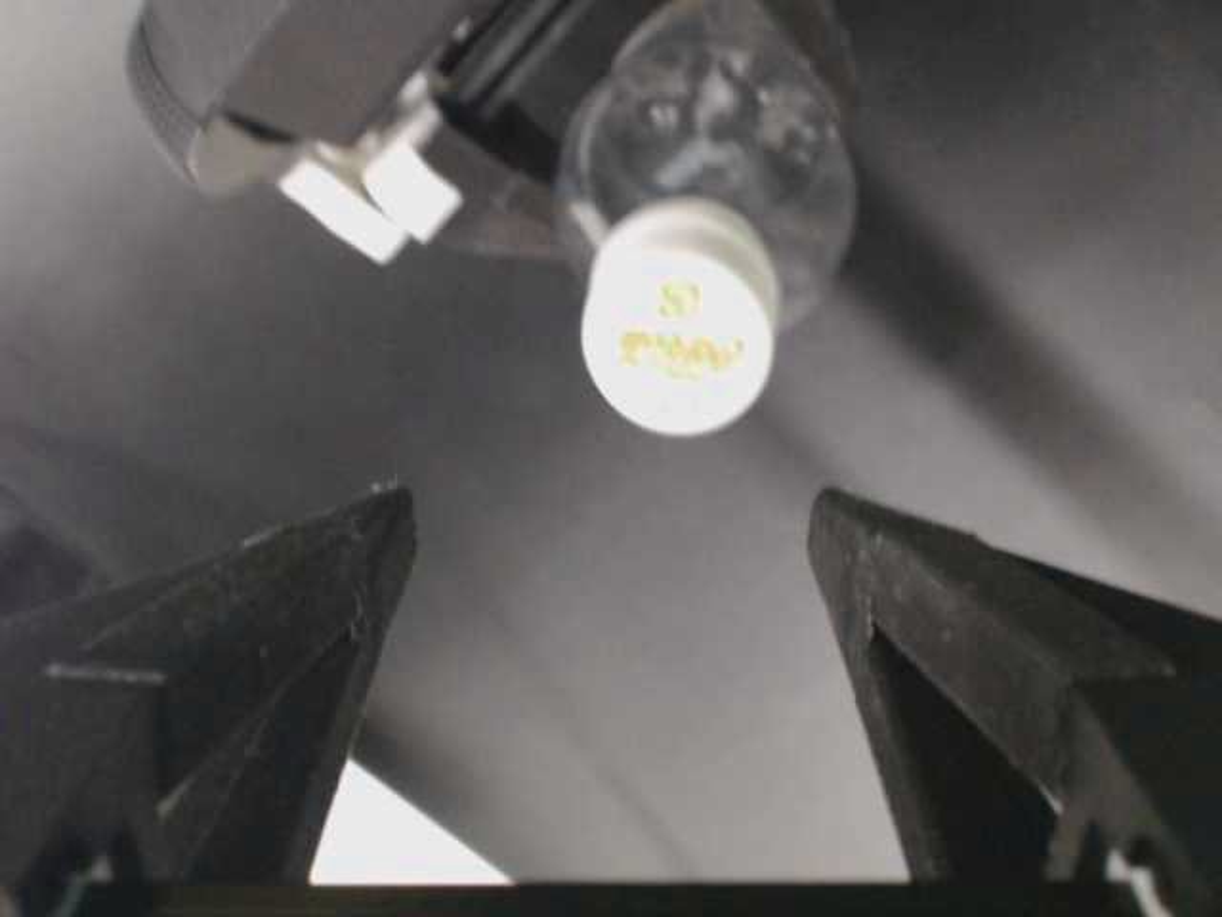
Query: Would a 2 cm slot accommodate the white bottle cap widthwise?
Result: no
Query: How far away from the viewer does the white bottle cap sit, in cm? No need to be exact.
Result: Looking through the camera, the white bottle cap is about 20 cm away.
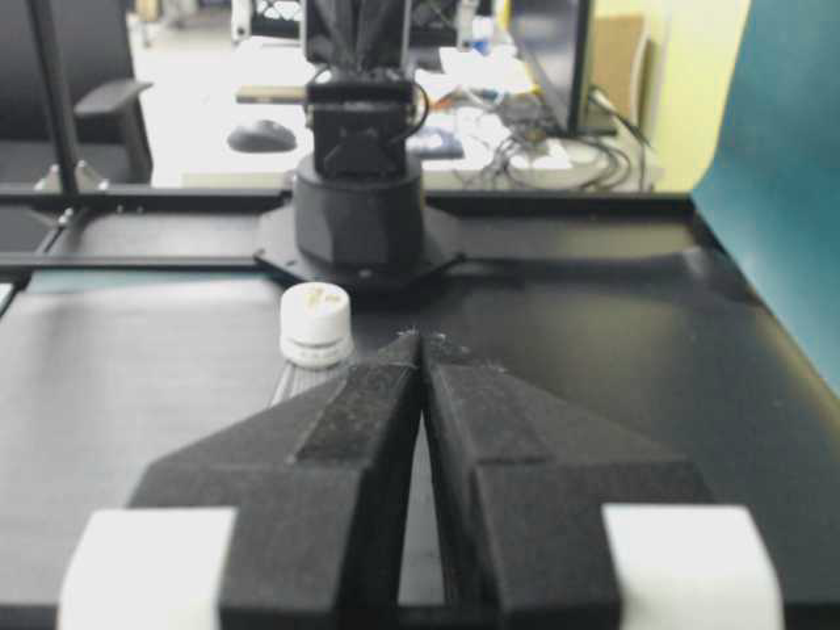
Query: How far away from the viewer does the white bottle cap sit, in cm? No need to be exact.
Result: Looking through the camera, the white bottle cap is about 32 cm away.
